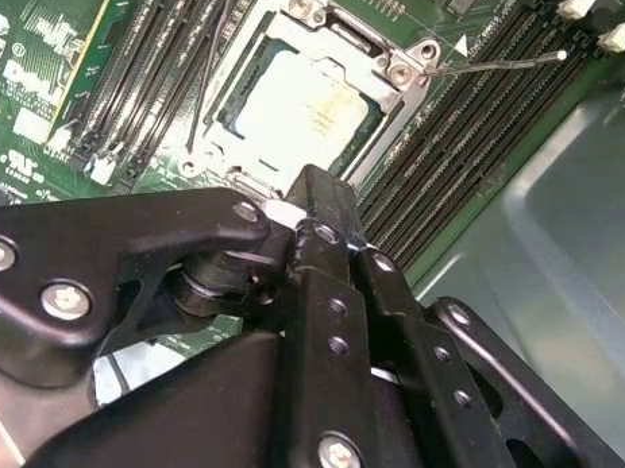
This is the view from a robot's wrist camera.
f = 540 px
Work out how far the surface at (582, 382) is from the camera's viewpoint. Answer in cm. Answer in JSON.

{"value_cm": 15.4}

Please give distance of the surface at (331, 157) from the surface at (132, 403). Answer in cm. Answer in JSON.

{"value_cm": 16.8}

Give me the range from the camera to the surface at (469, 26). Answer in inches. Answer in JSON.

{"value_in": 8.2}

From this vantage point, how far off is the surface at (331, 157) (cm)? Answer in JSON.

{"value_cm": 22.3}

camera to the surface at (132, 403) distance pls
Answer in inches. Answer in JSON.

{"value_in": 2.7}

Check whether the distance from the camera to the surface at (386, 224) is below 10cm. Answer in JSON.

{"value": false}

